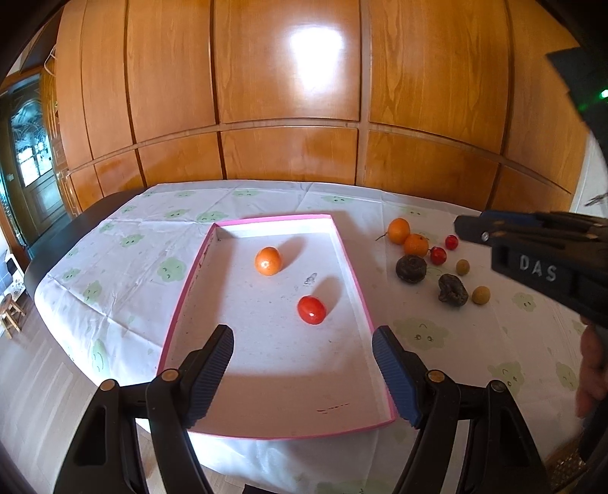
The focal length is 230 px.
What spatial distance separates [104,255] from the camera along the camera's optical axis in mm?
347

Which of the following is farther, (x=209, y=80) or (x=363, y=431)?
(x=209, y=80)

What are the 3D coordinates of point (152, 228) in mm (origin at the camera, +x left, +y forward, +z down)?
(311, 410, -75)

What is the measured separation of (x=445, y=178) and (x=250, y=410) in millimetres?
613

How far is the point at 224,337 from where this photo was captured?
0.099 m

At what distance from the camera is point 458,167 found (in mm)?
450

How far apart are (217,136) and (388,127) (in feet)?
1.473

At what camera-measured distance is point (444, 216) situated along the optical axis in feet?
1.431

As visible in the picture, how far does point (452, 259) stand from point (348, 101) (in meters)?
0.403

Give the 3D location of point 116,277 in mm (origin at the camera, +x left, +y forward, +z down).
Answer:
(308, 297, 21)

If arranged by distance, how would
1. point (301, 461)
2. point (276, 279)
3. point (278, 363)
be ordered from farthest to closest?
point (276, 279), point (278, 363), point (301, 461)

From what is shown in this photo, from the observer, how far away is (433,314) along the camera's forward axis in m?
0.242

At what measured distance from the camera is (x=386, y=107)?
415 mm

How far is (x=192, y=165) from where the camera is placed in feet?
2.023

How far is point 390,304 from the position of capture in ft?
0.837

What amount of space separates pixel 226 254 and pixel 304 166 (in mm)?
351

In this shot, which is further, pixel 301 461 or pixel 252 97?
pixel 252 97

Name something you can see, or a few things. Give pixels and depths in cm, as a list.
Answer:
- pink-rimmed white tray (326, 269): 29.6 cm
- wood-panelled wall (289, 114): 47.8 cm
